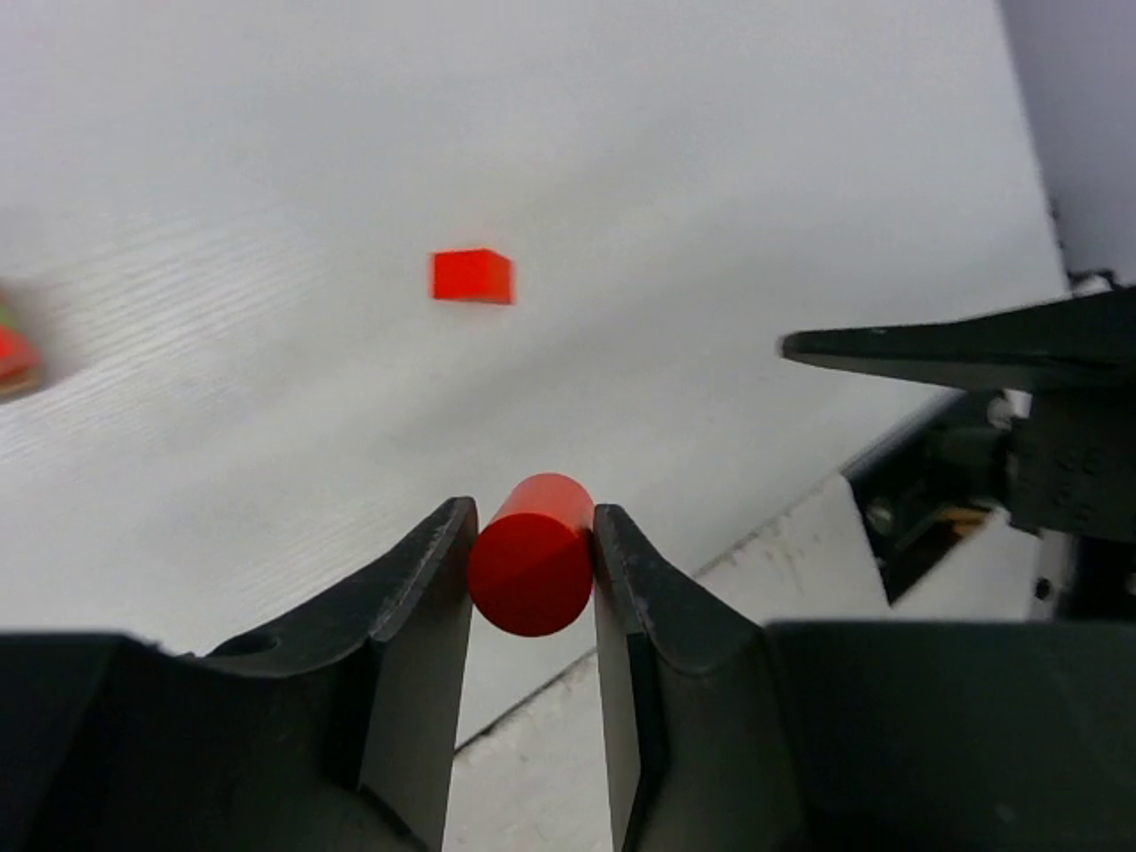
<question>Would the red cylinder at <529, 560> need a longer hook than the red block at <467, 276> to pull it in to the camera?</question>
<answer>no</answer>
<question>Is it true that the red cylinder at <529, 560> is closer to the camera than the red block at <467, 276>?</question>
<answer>yes</answer>
